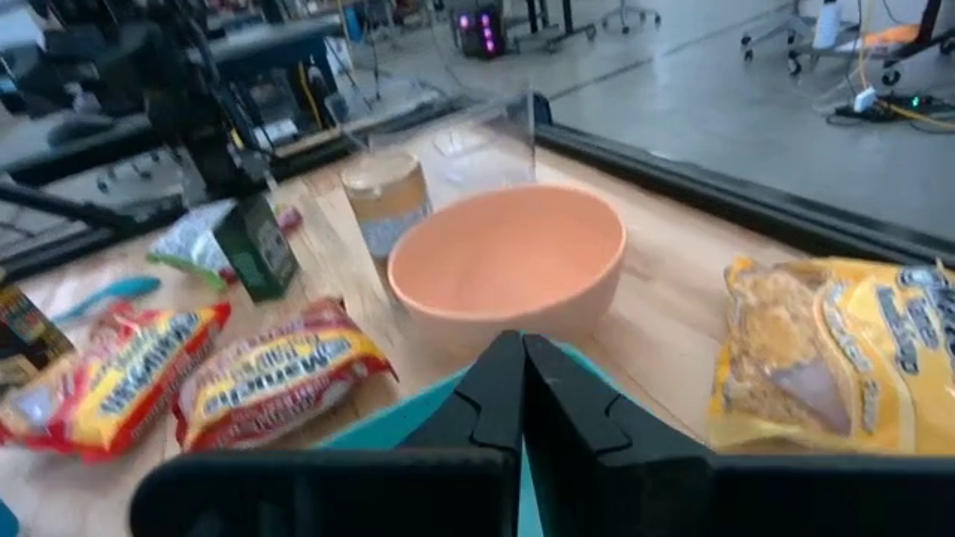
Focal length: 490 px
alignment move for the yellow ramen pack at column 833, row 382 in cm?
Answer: 15 centimeters to the right, 7 centimeters down
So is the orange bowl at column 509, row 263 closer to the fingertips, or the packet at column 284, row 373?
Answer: the packet
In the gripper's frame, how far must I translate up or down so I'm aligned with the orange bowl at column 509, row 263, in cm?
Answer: 7 centimeters down
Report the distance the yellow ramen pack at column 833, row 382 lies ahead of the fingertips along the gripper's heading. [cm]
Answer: roughly 9 centimeters
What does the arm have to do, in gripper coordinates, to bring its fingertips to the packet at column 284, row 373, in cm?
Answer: 12 centimeters to the left, 10 centimeters down, 14 centimeters forward
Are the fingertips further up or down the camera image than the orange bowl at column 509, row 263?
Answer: down
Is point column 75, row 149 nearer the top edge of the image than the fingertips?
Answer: yes
